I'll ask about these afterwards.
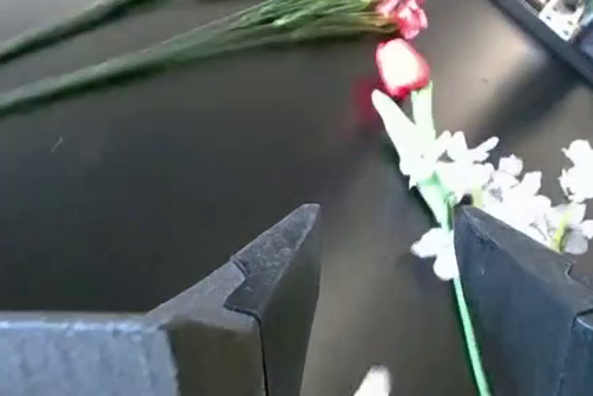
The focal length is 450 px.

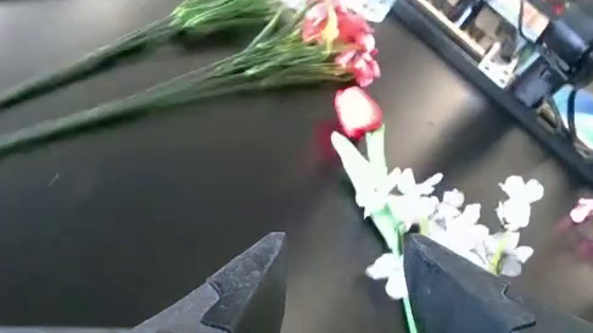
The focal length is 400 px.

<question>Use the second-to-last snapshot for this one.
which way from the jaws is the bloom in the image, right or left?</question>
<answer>right</answer>
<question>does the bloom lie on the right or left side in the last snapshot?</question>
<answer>right</answer>
